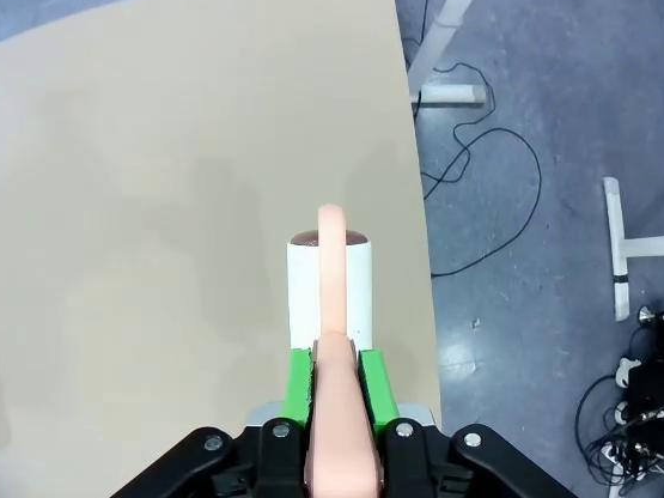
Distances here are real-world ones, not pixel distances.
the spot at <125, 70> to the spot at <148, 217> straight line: 15 centimeters.
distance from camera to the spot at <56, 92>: 35 centimeters.
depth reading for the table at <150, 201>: 35 centimeters.
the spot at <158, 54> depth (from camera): 36 centimeters.
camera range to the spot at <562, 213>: 116 centimeters.
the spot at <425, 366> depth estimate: 35 centimeters.
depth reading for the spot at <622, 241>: 113 centimeters.
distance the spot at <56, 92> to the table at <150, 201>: 17 centimeters.
